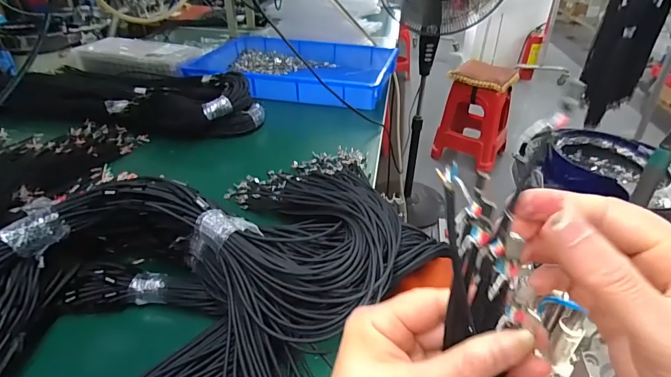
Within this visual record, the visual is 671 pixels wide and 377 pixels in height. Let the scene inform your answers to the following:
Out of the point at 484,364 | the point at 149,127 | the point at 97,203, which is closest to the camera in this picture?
the point at 484,364

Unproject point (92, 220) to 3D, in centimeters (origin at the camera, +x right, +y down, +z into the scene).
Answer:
(-29.8, 3.9, 49.2)

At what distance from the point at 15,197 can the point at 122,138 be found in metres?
0.263

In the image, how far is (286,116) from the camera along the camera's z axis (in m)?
1.163

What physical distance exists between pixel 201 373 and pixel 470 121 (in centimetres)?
252.5

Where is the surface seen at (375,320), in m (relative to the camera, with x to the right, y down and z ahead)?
(0.021, 0.067, 0.195)

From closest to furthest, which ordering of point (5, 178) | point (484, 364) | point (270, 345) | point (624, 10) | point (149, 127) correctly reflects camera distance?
point (484, 364) < point (270, 345) < point (5, 178) < point (149, 127) < point (624, 10)

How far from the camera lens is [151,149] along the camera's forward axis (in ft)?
2.861

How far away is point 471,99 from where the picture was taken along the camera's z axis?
2.191m

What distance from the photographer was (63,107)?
1069 millimetres

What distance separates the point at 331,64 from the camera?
135.0 cm

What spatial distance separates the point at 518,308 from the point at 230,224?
1.117 ft

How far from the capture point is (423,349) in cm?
20.6

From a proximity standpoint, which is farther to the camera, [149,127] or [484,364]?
[149,127]

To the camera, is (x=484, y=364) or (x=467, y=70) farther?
(x=467, y=70)

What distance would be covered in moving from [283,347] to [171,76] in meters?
0.973

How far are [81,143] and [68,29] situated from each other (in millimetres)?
1159

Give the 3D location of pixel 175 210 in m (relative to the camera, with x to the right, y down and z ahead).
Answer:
(-0.184, 0.026, 0.457)

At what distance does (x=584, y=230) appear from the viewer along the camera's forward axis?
0.462 ft

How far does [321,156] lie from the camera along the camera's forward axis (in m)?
0.797

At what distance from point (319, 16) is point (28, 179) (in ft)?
3.052

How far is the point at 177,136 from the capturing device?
2.994ft

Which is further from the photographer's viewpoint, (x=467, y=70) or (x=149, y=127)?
(x=467, y=70)
